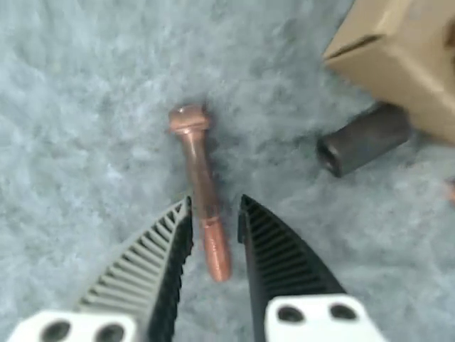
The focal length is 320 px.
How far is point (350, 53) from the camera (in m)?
0.108
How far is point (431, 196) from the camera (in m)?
0.135
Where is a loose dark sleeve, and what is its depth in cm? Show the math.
Location: (362, 139)
Opposite edges: (352, 119), (374, 158)
Apparent span = √((374 − 352)² + (158 − 119)²) = 45 px
Physical span ≈ 1.7 cm
Depth = focal length × physical span / apparent span = 320 × 1.7 / 45 = 12.1 cm
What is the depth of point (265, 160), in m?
0.130
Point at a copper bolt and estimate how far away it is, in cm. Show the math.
Location: (201, 187)
Opposite edges: (187, 105), (213, 277)
Apparent span = √((213 − 187)² + (277 − 105)²) = 174 px
Physical span ≈ 6.9 cm
Depth = focal length × physical span / apparent span = 320 × 6.9 / 174 = 12.7 cm
